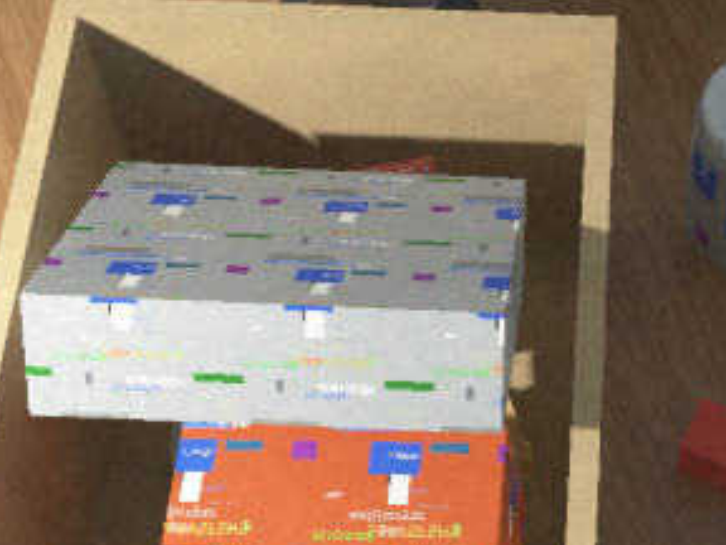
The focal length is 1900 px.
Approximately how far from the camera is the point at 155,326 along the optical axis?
86.6 centimetres

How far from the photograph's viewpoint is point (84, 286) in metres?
0.874

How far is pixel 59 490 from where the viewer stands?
1.049m

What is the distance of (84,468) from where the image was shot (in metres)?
1.096

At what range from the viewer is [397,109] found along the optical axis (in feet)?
3.560

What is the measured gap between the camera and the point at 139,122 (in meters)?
1.125

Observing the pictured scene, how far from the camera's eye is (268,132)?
112.0 centimetres

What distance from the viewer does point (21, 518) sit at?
3.234 feet
